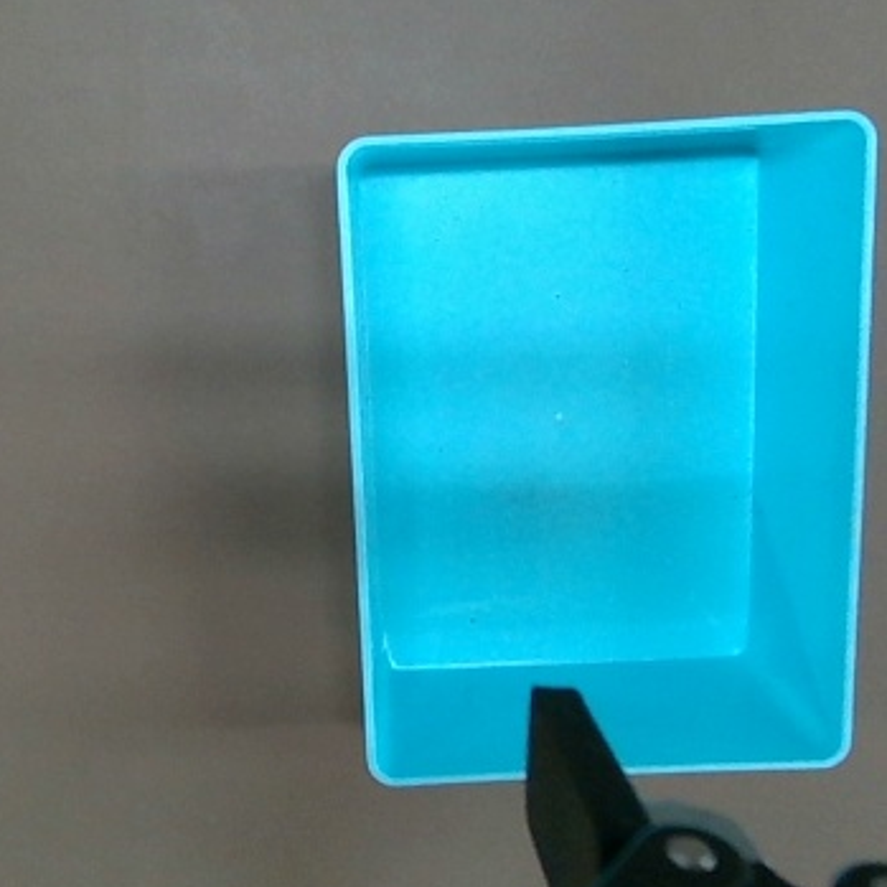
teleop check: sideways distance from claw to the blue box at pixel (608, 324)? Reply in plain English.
Measured sideways from the fingers, the position of the blue box at pixel (608, 324) is 18.0 cm right.
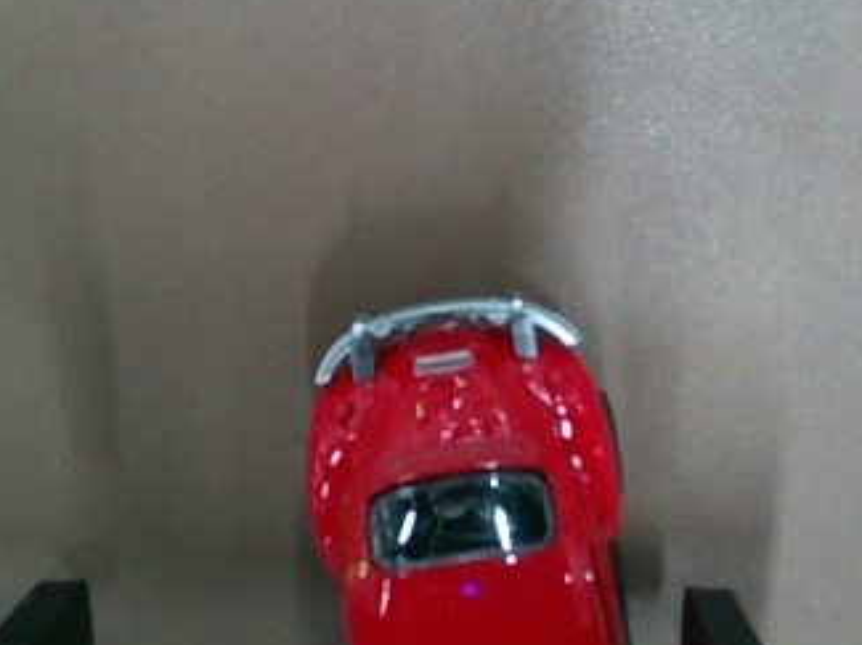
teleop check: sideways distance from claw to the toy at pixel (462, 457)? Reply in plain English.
Measured sideways from the fingers, the position of the toy at pixel (462, 457) is 1.0 cm right.
